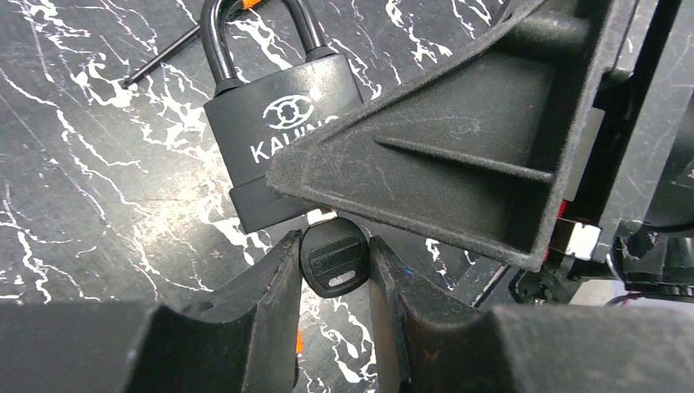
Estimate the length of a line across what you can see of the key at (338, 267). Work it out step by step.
Physical size ~ 2.7 cm
Edges: (324, 221), (346, 293)
Apparent size = sqrt((346 - 324)**2 + (293 - 221)**2) = 75 px
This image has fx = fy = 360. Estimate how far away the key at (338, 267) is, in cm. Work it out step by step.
Distance from the camera = focal length * physical size / apparent size = 360 * 2.7 / 75 = 13.0 cm
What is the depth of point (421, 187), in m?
0.105
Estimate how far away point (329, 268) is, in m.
0.125
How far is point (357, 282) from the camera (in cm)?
12.7
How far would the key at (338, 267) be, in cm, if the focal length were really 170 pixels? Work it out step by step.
Distance from the camera = focal length * physical size / apparent size = 170 * 2.7 / 75 = 6.1 cm
